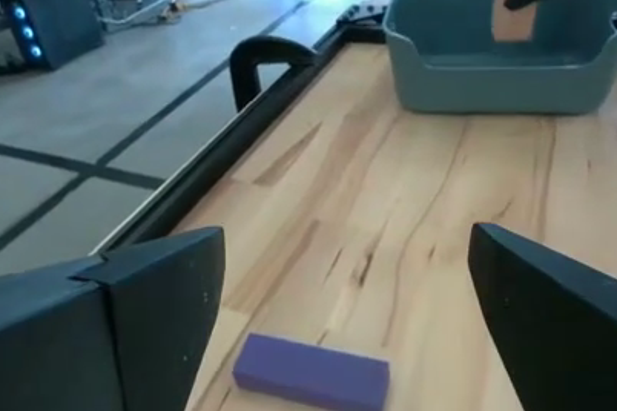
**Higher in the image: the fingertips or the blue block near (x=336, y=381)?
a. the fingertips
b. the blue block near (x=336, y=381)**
a. the fingertips

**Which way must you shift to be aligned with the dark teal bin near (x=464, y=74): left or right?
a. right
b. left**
a. right

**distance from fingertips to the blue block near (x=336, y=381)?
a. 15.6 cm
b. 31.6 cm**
a. 15.6 cm

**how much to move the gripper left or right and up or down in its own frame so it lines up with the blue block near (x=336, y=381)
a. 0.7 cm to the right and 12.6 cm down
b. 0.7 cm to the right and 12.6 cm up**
a. 0.7 cm to the right and 12.6 cm down

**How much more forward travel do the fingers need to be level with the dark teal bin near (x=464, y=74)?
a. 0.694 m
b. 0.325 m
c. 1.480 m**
b. 0.325 m

